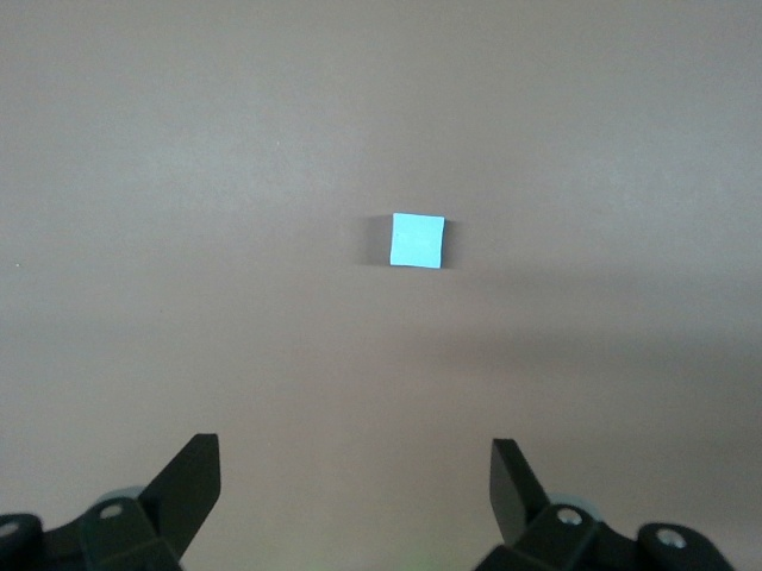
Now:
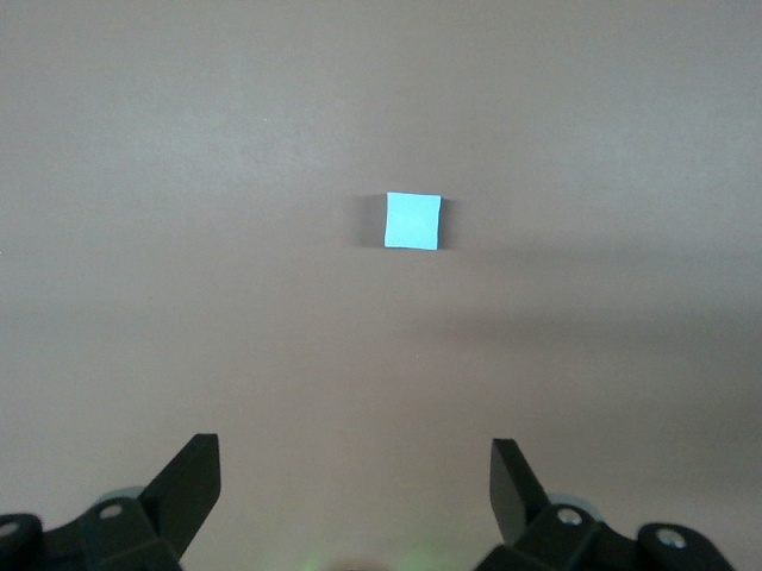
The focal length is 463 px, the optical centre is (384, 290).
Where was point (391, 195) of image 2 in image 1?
[397, 216]
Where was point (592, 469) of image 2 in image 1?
[588, 484]
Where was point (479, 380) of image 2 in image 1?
[479, 395]
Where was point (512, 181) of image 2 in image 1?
[512, 204]
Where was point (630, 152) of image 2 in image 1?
[624, 179]
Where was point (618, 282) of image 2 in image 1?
[613, 302]
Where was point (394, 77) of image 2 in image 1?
[401, 105]
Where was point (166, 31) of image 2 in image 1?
[186, 59]
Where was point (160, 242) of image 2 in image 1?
[173, 257]
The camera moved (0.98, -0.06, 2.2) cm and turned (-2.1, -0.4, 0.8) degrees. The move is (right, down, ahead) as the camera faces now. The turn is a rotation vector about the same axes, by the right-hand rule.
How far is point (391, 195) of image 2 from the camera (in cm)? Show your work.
Same point in image 1: (397, 216)
Lens distortion: small
Without the rotation = (397, 216) rotated by (2.1, 0.4, -0.8) degrees = (399, 198)
Shift in x = 399 − 391 = 8 px, too small to triangulate
Depth by eye ≈ 50.7 cm
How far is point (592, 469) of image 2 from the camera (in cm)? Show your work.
Same point in image 1: (588, 484)
Lens distortion: small
Without the rotation = (588, 484) rotated by (2.1, 0.4, -0.8) degrees = (591, 462)
Shift in y = 462 − 469 = -7 px, too small to triangulate
Depth by eye ≈ 63.7 cm
